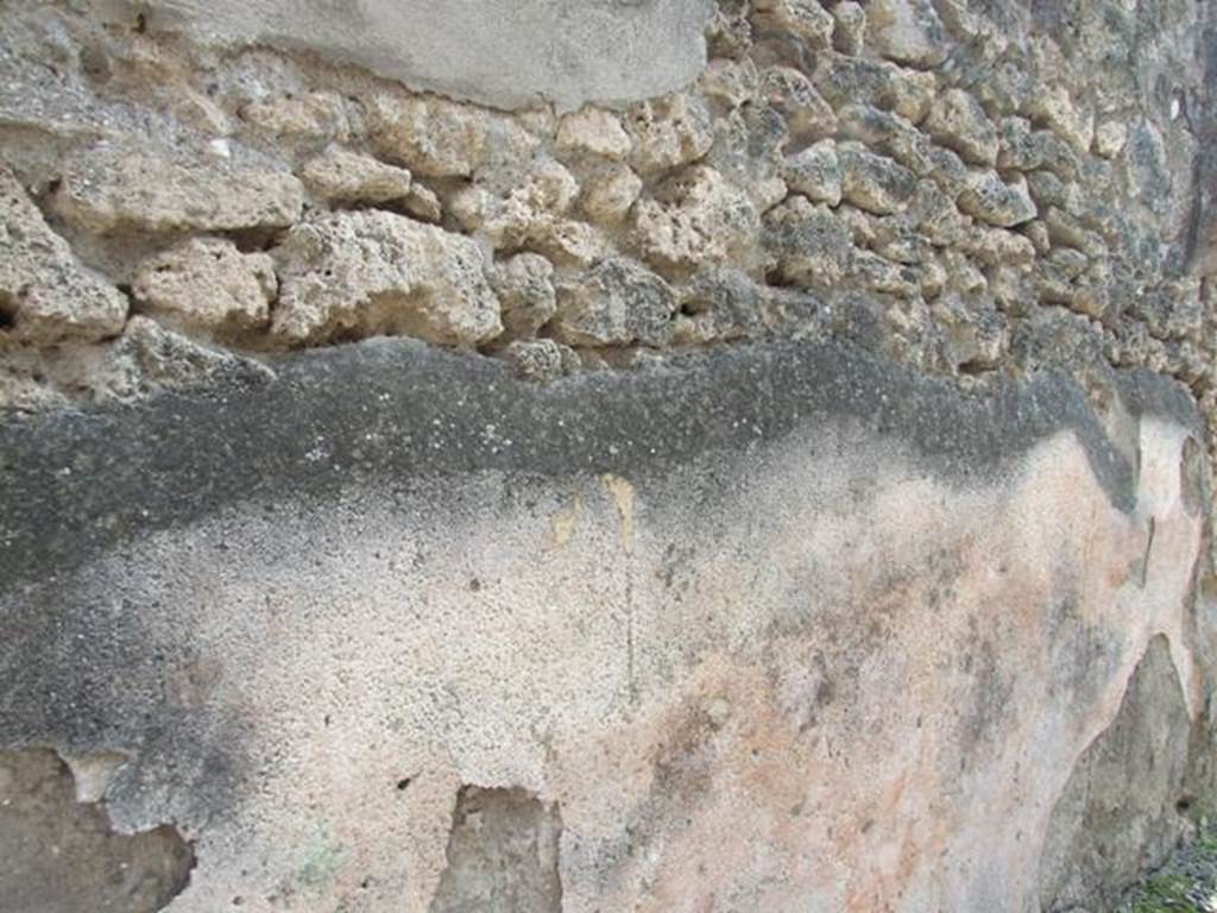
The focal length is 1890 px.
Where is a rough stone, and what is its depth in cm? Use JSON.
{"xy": [171, 195], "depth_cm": 194.6}
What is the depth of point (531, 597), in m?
2.188
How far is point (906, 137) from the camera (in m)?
2.689
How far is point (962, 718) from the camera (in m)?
2.803
